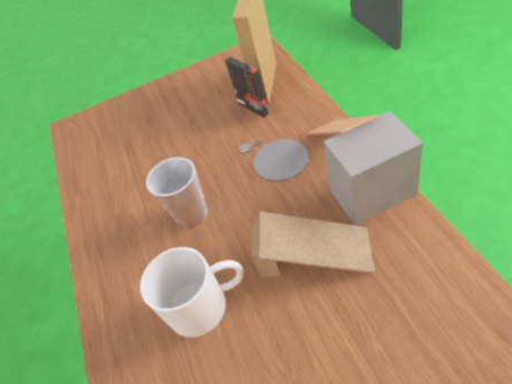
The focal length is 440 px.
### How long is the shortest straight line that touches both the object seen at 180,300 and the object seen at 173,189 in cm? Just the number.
9.0

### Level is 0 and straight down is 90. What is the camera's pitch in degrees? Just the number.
49

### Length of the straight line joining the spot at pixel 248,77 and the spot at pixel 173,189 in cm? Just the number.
25.6

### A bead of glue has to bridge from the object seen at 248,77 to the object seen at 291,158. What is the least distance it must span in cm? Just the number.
7.7

